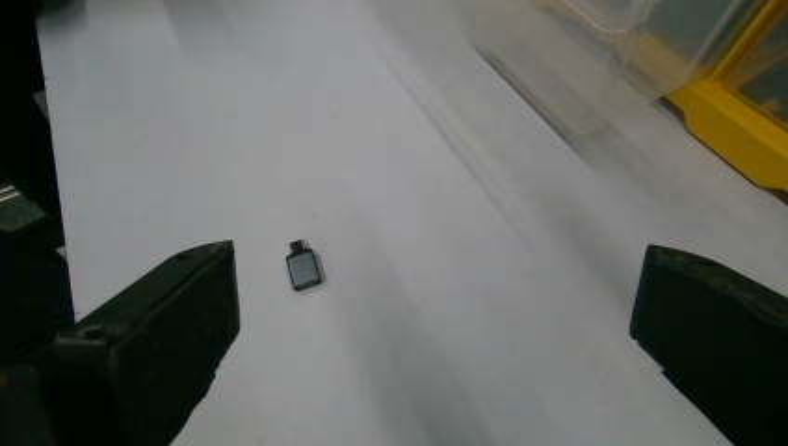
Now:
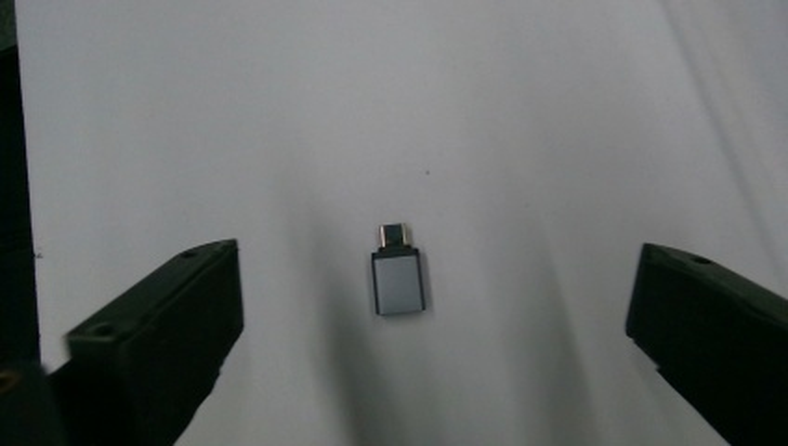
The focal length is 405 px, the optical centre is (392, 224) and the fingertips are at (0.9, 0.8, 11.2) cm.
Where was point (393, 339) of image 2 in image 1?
[305, 305]
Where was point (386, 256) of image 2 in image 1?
[294, 255]
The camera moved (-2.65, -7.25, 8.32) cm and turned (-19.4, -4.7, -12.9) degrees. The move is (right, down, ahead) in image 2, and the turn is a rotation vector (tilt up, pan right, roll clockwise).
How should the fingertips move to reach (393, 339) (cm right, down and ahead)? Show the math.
Same point in image 1: (305, 305)
Lens distortion: small
Corrected for the turn = (305, 305) rotated by (19.4, 4.7, 12.9) degrees = (339, 150)
Disparity in y = 150 - 339 = -189 px
Pixels from centre = 150 - 224 = -74 px
Depth = (focal length * move down - pixels from centre * move ahead) / disparity = (405 * (-7.25) - (-74) * 8.32) / (-189) = (-2936.25 - (-615.68)) / (-189) = -2320.57 / (-189) = 12.3 cm
Right of the camera = (x - centre x) * depth / focal length = (393 - 392) * 12.3 / 405 = 0.0 cm
Down from the camera = (y - centre y) * depth / focal length = (339 - 224) * 12.3 / 405 = 3.5 cm
From the fingertips = (right, down, depth) - fingertips = (0.0, 3.5, 12.3) - (0.9, 0.8, 11.2) = (-0.9, 2.7, 1.1) cm
Between the fingers? no
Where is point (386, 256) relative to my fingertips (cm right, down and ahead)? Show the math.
Same point in image 1: (294, 255)
Lens distortion: small
Corrected for the turn = (294, 255) rotated by (19.4, 4.7, 12.9) degrees = (337, 97)
Disparity in y = 97 - 256 = -159 px
Pixels from centre = 97 - 224 = -127 px
Depth = (focal length * move down - pixels from centre * move ahead) / disparity = (405 * (-7.25) - (-127) * 8.32) / (-159) = (-2936.25 - (-1056.64)) / (-159) = -1879.61 / (-159) = 11.8 cm
Right of the camera = (x - centre x) * depth / focal length = (386 - 392) * 11.8 / 405 = -0.2 cm
Down from the camera = (y - centre y) * depth / focal length = (256 - 224) * 11.8 / 405 = 0.9 cm
From the fingertips = (right, down, depth) - fingertips = (-0.2, 0.9, 11.8) - (0.9, 0.8, 11.2) = (-1.1, 0.1, 0.6) cm
Between the fingers? maybe
